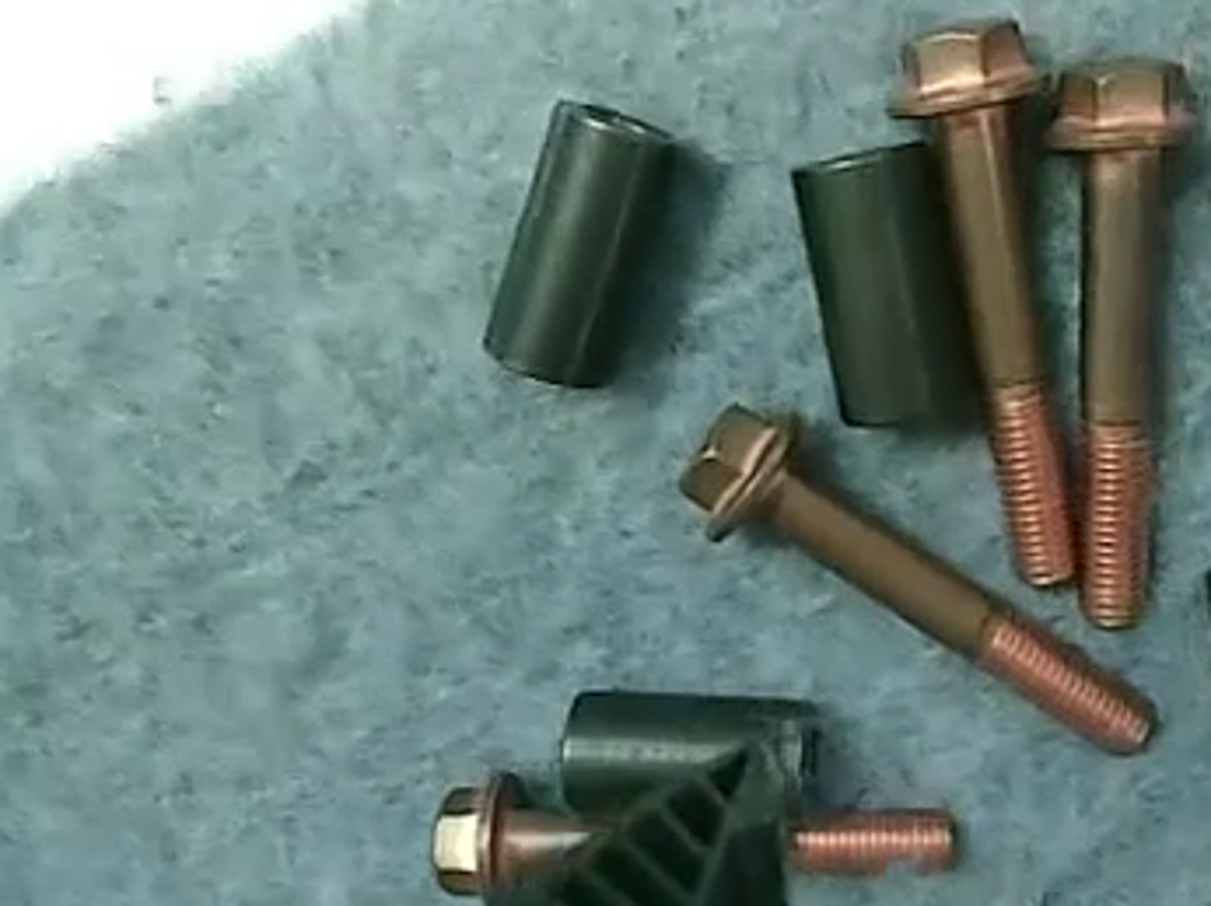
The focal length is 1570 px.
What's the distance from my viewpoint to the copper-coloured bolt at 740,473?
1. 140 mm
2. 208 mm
2. 208 mm
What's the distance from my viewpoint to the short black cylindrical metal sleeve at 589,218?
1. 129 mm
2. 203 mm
2. 203 mm
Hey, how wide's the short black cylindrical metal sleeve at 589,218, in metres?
0.017 m
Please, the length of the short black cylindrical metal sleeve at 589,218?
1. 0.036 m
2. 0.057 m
1. 0.036 m
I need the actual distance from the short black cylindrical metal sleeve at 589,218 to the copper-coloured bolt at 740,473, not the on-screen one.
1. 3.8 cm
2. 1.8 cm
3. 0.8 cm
1. 3.8 cm
